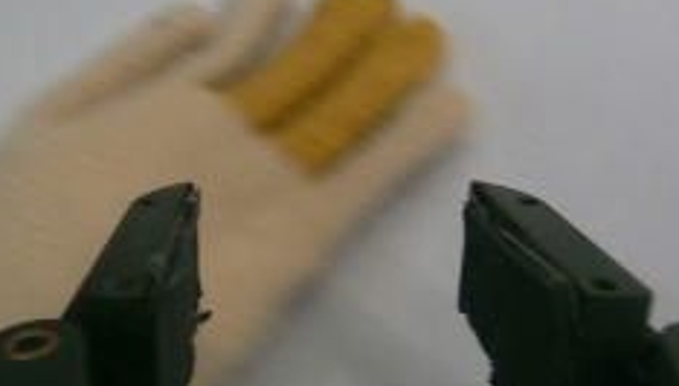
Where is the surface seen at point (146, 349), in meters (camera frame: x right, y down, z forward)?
(-0.022, 0.018, 0.069)

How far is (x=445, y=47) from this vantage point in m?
0.191

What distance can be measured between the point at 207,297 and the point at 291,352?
0.023 meters

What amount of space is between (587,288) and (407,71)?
0.356 ft

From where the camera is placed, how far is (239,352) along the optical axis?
0.458ft

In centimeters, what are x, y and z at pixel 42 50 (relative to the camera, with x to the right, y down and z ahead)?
(-9.2, -4.4, 18.7)

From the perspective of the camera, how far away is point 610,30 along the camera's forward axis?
0.194 metres

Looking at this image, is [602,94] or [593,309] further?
[602,94]

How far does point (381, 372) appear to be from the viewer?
0.461ft

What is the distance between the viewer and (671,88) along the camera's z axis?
183mm

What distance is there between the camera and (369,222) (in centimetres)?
15.9

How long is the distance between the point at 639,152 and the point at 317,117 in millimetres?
85

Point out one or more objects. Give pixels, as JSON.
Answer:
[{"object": "glove", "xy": [100, 242]}]

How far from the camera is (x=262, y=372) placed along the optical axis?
139 millimetres

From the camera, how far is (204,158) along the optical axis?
156mm

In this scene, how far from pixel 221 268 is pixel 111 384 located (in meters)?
0.076

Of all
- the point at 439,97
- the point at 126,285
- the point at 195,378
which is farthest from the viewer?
the point at 439,97

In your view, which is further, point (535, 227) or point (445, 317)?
point (445, 317)
